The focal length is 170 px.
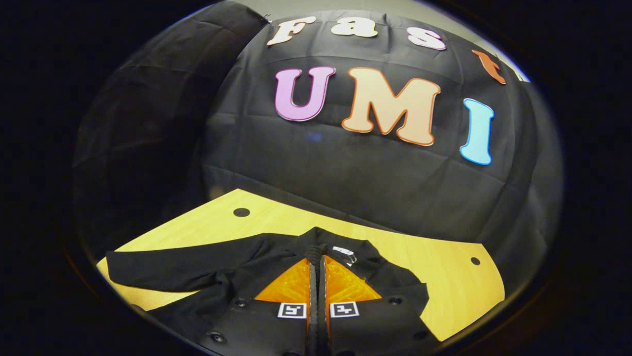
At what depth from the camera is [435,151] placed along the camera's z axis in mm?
523

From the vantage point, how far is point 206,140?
91.6 cm

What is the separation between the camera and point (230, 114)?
2.688 ft

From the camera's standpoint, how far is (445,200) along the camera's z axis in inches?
20.73

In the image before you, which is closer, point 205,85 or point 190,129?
point 205,85

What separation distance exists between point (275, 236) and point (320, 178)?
391 millimetres

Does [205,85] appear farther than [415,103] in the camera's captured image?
Yes

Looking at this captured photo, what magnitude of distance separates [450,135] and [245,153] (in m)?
0.954

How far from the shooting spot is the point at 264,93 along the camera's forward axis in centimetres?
72.4

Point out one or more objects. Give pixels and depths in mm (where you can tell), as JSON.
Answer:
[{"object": "white label", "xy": [344, 251], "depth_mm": 377}, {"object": "black garment", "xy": [230, 283]}, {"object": "yellow wooden table", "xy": [451, 288]}]

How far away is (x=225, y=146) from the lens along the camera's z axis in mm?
878

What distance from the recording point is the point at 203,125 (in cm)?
82.7

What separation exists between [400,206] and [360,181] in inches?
7.79

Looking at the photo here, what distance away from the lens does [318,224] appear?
51.4 centimetres

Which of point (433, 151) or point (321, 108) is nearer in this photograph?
point (433, 151)

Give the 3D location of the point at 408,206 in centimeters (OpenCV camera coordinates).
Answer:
(37.1, 11.6, 59.8)

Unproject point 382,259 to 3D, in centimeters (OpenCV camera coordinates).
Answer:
(16.3, 21.5, 34.0)

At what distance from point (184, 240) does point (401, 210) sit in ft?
2.422
